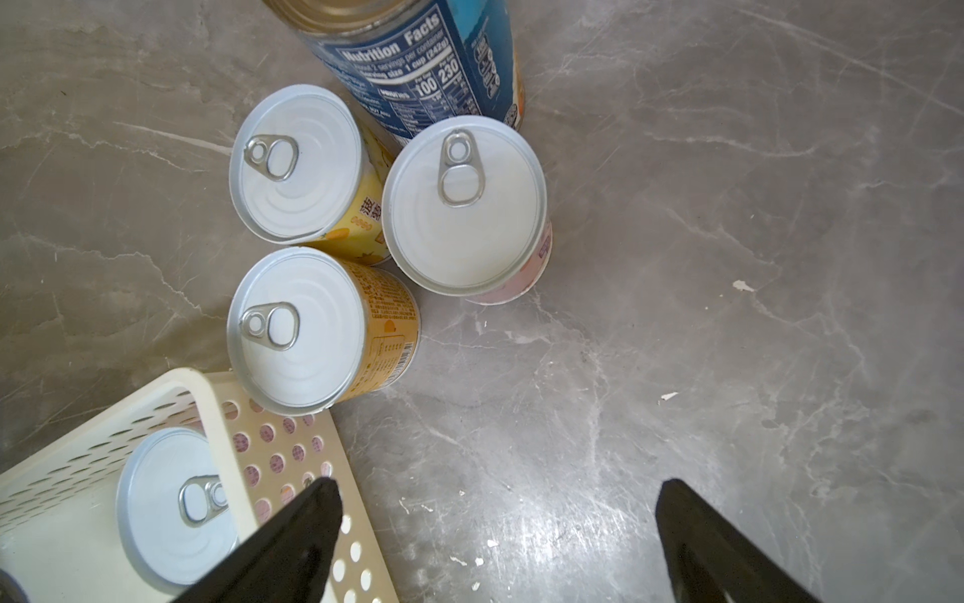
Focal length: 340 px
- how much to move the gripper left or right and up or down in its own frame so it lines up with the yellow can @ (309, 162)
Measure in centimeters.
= 9.2 to the left; 7.1 up
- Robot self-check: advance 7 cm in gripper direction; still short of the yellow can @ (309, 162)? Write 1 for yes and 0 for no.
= 1
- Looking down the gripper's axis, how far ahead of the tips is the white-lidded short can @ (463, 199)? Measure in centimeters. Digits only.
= 9.5
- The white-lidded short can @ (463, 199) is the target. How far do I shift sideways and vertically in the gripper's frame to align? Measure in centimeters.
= 1.3 to the left; 5.8 up
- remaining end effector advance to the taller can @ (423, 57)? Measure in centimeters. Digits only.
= 8.4
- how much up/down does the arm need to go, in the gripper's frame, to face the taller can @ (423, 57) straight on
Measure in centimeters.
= 10.7 up
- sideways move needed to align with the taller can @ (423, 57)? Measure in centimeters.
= 2.6 to the left
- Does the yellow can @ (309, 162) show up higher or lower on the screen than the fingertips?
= higher
